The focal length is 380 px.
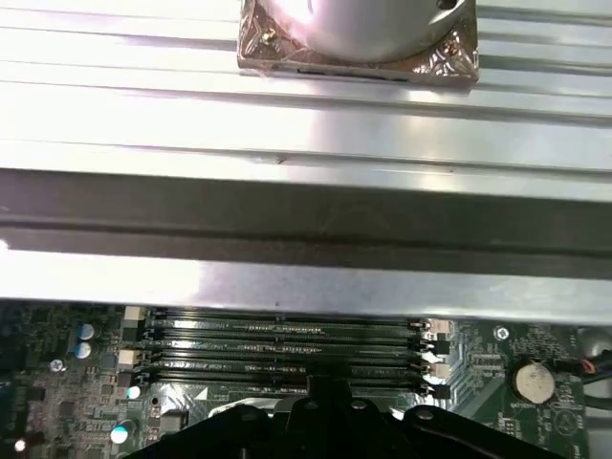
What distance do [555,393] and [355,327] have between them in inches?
4.44

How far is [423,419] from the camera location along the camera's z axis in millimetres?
108

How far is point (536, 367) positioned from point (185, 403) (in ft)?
0.598

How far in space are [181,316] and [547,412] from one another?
7.84 inches

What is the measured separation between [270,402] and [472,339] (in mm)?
112

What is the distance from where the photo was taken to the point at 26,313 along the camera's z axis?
0.196 metres

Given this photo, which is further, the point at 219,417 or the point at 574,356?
the point at 574,356

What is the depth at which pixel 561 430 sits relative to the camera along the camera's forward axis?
19.6 cm

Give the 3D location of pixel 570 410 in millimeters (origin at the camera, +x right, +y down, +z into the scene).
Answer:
(140, 93, 198)

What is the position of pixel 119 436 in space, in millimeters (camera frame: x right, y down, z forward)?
(-90, 97, 179)

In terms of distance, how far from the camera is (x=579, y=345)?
20.3 centimetres

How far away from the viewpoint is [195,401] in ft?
0.628

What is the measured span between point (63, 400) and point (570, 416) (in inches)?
10.34

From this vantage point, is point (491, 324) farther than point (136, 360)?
Yes

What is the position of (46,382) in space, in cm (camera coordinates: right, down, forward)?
(-13.2, 7.6, 19.0)

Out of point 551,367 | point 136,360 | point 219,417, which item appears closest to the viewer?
point 219,417

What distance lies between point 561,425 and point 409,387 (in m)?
0.083

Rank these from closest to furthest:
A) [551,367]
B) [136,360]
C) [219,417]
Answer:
[219,417] < [136,360] < [551,367]

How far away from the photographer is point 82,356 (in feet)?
0.609

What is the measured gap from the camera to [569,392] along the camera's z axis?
0.200 m

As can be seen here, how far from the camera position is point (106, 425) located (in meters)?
0.188

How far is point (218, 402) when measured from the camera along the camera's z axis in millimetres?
192

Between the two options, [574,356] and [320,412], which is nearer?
[320,412]
